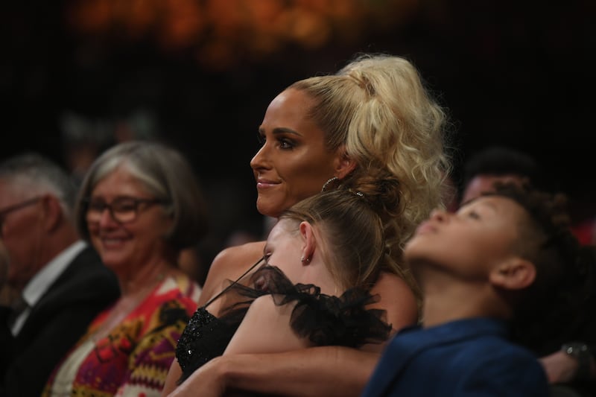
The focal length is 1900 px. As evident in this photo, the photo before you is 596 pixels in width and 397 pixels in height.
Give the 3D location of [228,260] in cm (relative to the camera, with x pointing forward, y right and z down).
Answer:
(596, -22, 19)

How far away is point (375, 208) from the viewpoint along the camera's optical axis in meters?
5.39

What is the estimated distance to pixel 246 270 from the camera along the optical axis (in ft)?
19.2

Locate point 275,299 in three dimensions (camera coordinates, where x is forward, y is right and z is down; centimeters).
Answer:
(469, -6, 25)

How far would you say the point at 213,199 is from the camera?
57.1ft

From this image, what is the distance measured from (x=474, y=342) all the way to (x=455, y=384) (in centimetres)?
16

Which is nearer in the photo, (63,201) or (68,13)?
(63,201)

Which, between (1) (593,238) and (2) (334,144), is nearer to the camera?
(2) (334,144)

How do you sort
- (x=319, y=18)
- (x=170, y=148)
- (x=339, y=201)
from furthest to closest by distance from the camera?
(x=319, y=18), (x=170, y=148), (x=339, y=201)

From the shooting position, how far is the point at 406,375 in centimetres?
399

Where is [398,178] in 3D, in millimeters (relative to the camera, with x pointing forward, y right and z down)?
(5566, 294, -59)

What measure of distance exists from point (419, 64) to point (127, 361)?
8.48 metres

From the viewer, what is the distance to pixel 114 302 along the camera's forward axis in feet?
26.7

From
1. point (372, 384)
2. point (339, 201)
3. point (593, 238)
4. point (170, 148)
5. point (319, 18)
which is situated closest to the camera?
point (372, 384)

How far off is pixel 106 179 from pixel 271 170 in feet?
7.93

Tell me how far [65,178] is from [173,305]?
2.33 meters

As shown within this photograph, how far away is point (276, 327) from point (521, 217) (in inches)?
31.0

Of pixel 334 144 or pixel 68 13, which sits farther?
pixel 68 13

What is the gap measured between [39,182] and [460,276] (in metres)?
5.23

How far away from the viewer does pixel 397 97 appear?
5820 millimetres

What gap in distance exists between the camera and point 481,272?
411 centimetres

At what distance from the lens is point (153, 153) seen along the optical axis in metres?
7.94

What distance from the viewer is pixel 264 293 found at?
4984 millimetres
